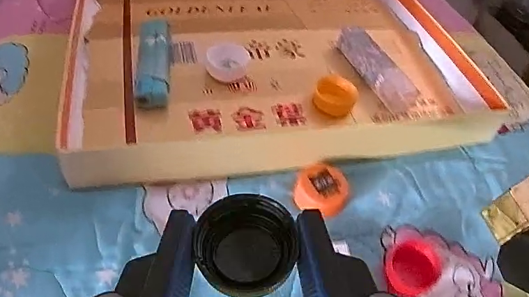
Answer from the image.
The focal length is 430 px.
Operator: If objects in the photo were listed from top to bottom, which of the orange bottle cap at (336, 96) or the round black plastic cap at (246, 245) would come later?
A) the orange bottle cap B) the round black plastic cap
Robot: B
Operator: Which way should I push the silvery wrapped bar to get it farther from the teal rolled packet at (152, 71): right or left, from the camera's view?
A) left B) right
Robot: B
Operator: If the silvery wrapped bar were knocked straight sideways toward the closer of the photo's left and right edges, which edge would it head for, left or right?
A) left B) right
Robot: B
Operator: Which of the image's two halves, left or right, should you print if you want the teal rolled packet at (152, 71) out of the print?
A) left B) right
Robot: B
